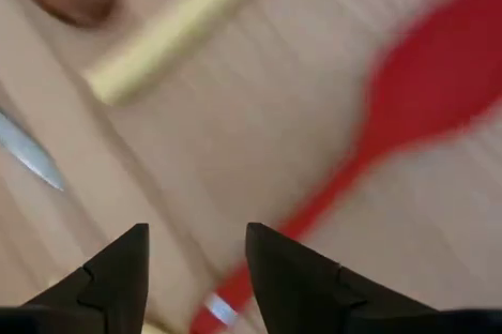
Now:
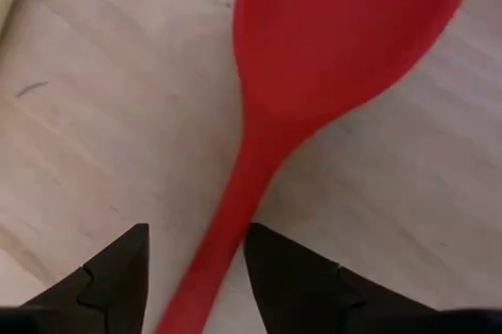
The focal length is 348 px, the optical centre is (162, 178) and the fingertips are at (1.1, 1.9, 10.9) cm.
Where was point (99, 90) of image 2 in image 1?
[259, 89]
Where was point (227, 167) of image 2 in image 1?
[332, 163]
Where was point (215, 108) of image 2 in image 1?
[335, 124]
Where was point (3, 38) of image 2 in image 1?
[203, 38]
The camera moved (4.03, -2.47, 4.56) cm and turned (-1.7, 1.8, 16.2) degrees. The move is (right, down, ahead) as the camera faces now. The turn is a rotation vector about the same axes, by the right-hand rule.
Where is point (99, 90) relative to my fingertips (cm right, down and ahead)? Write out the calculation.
Same point in image 1: (259, 89)
Lens distortion: small
Corrected for the turn = (259, 89) rotated by (1.7, -1.8, -16.2) degrees = (218, 57)
Shift in x = 218 - 99 = 119 px
Pixels from centre = 218 - 162 = 56 px
Depth = (focal length * move right - pixels from centre * move ahead) / shift = (348 * 4.03 - 56 * 4.56) / 119 = (1402.44 - 255.36) / 119 = 1147.08 / 119 = 9.6 cm
Right of the camera = (x - centre x) * depth / focal length = (99 - 162) * 9.6 / 348 = -1.7 cm
Down from the camera = (y - centre y) * depth / focal length = (90 - 178) * 9.6 / 348 = -2.4 cm
Offset = (right, down, depth) - fingertips = (-1.7, -2.4, 9.6) - (1.1, 1.9, 10.9) = (-2.8, -4.3, -1.3) cm
Between the fingers? no
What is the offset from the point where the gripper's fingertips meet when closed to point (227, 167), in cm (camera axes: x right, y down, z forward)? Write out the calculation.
Same point in image 1: (332, 163)
Lens distortion: small
Corrected for the turn = (332, 163) rotated by (1.7, -1.8, -16.2) degrees = (307, 108)
Shift in x = 307 - 227 = 80 px
Pixels from centre = 307 - 162 = 145 px
Depth = (focal length * move right - pixels from centre * move ahead) / shift = (348 * 4.03 - 145 * 4.56) / 80 = (1402.44 - 661.2) / 80 = 741.24 / 80 = 9.3 cm
Right of the camera = (x - centre x) * depth / focal length = (227 - 162) * 9.3 / 348 = 1.7 cm
Down from the camera = (y - centre y) * depth / focal length = (167 - 178) * 9.3 / 348 = -0.3 cm
Offset = (right, down, depth) - fingertips = (1.7, -0.3, 9.3) - (1.1, 1.9, 10.9) = (0.6, -2.2, -1.6) cm
Between the fingers? no
